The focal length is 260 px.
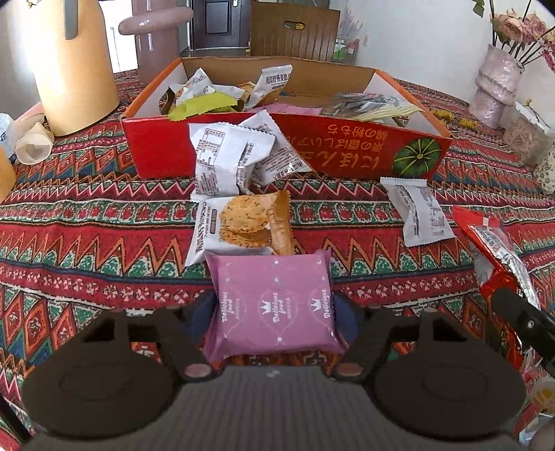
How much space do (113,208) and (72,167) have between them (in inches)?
4.95

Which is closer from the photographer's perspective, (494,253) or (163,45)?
(494,253)

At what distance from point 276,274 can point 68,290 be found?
0.163 m

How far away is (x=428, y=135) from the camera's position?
0.206m

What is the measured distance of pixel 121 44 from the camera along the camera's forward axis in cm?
175.1

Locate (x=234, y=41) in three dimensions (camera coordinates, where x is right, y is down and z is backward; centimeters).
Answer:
(-67.1, -318.8, -346.4)

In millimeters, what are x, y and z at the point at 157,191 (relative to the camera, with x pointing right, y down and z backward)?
(-109, -37, -224)

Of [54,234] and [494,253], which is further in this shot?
[54,234]

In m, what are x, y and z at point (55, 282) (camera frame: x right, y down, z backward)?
(-0.179, 0.042, -0.152)

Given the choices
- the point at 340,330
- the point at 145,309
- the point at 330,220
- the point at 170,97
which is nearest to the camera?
the point at 340,330

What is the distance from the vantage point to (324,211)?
0.728ft

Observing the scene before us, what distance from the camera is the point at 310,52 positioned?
0.954 meters

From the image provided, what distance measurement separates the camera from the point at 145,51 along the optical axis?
1.163 feet

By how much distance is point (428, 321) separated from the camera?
7.7cm

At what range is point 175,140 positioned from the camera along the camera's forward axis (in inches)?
7.81

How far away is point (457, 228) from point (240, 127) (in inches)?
9.20

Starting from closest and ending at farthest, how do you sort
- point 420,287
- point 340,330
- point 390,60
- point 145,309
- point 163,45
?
1. point 340,330
2. point 145,309
3. point 420,287
4. point 163,45
5. point 390,60

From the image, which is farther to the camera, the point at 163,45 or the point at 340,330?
the point at 163,45

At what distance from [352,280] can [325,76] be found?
0.337m

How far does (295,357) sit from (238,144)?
0.145m

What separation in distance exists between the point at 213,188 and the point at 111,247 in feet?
0.320

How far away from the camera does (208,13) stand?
3.088 m

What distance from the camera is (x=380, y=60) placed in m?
1.293
